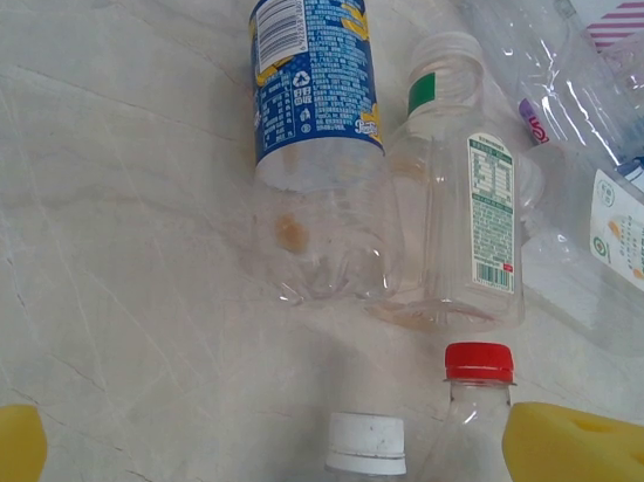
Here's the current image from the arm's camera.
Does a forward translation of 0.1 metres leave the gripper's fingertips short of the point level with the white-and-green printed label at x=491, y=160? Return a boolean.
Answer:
true
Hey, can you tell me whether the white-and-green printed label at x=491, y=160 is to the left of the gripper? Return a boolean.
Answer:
false
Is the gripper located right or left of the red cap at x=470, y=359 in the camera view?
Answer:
left
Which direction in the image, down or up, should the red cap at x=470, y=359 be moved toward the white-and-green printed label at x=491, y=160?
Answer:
up
